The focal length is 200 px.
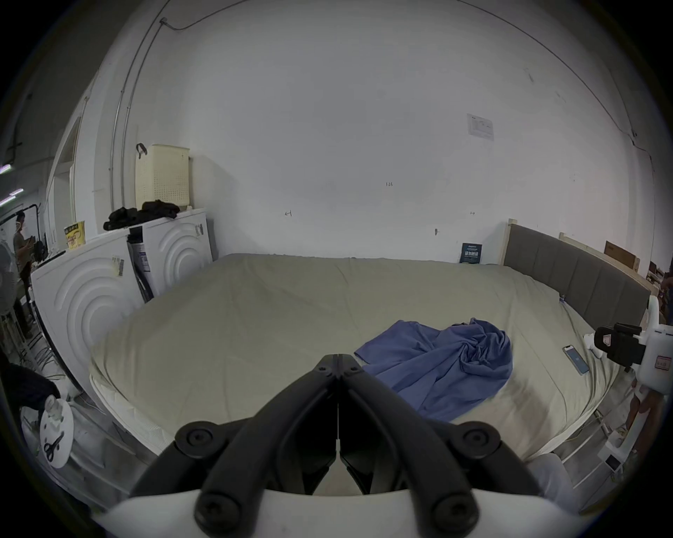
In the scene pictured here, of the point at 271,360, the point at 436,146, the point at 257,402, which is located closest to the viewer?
the point at 257,402

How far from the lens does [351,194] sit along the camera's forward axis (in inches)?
46.92

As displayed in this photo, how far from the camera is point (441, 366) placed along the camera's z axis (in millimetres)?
402

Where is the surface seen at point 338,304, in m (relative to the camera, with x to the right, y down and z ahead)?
(0.006, 0.124, 0.700)

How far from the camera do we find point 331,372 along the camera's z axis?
8.7 cm

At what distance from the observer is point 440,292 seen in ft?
2.562

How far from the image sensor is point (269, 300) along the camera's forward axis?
0.713 meters

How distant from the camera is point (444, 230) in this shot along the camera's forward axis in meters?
1.208

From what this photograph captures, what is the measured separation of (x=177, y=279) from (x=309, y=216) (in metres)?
0.929

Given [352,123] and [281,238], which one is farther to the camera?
[281,238]

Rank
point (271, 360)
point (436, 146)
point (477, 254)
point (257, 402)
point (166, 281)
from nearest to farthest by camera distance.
point (257, 402), point (271, 360), point (166, 281), point (436, 146), point (477, 254)

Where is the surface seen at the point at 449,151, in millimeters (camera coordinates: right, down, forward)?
(738, -771, 1015)

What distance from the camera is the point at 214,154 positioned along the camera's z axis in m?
1.147

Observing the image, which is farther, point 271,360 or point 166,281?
point 166,281

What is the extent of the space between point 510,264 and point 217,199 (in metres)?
2.175

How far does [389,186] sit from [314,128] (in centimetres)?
61.1

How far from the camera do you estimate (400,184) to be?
113.9 centimetres

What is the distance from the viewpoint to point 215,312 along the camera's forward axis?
61.9cm

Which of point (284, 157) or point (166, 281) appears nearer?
point (166, 281)

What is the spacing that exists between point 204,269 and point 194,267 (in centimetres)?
19.6

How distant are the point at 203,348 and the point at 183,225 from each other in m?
0.909

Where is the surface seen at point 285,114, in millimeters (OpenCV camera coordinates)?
(-340, -1031, 1025)

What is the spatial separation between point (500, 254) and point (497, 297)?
0.761m
